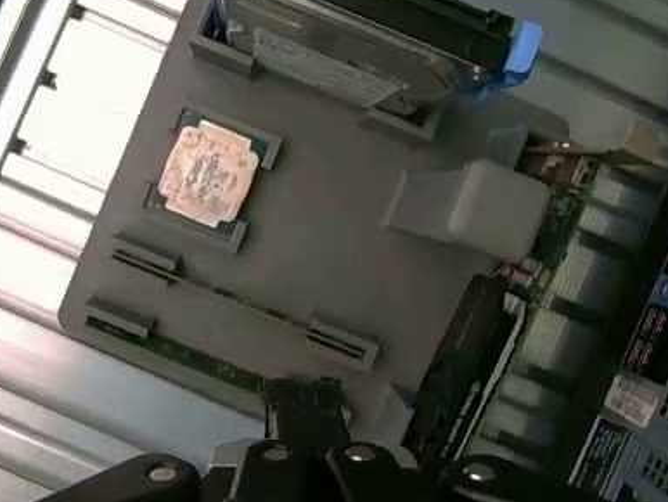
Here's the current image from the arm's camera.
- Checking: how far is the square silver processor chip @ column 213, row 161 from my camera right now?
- roughly 13.7 in
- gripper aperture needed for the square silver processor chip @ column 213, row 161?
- roughly 1.7 in
